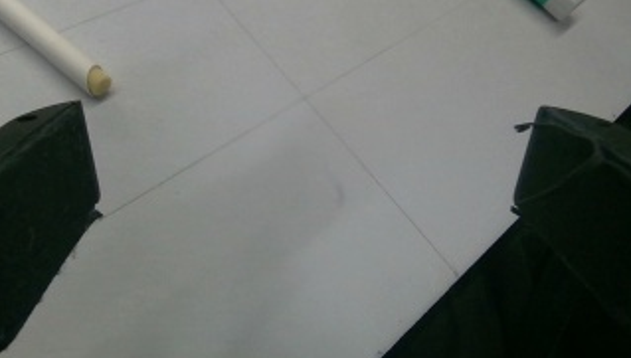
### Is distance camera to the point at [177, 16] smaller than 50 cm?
yes

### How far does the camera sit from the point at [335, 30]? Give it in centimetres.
23.5 cm

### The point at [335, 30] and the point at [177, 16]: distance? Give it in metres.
0.085 m

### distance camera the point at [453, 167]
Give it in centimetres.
21.8 cm

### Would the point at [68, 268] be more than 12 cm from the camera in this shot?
yes

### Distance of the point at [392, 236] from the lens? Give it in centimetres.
19.5 cm

